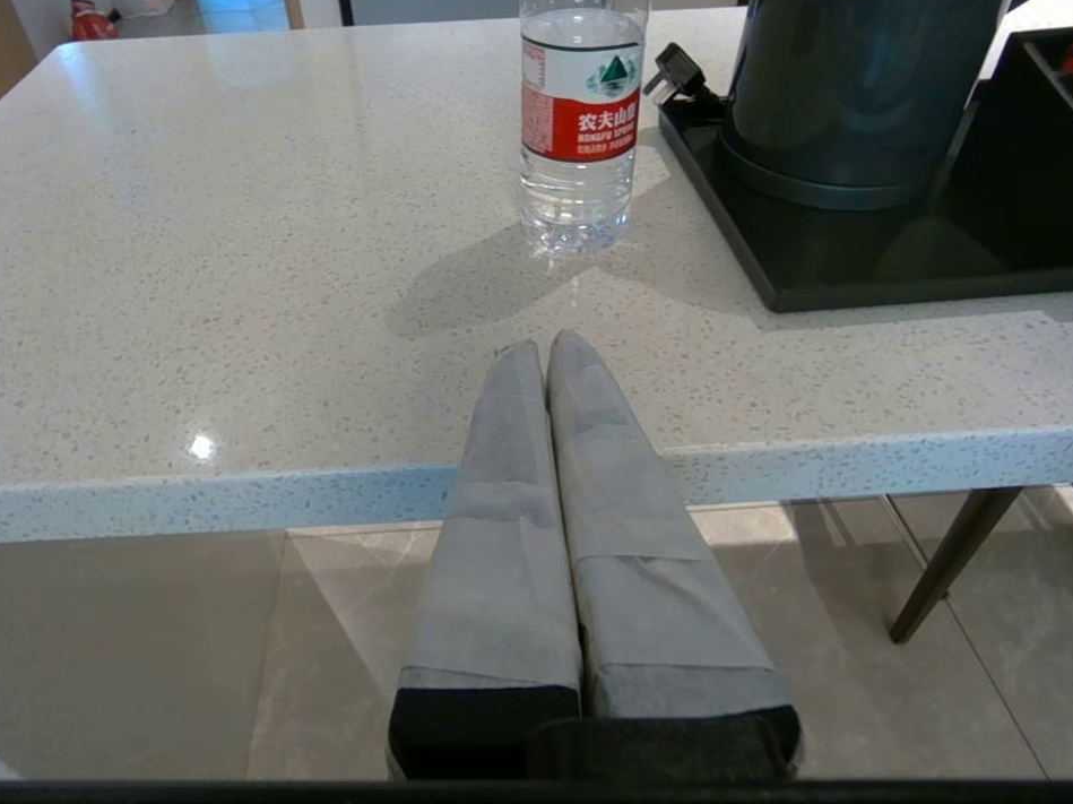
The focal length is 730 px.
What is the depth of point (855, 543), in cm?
128.3
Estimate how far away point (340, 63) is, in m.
0.58
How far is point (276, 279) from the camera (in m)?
0.39
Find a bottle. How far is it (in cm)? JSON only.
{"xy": [582, 25], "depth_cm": 31.1}
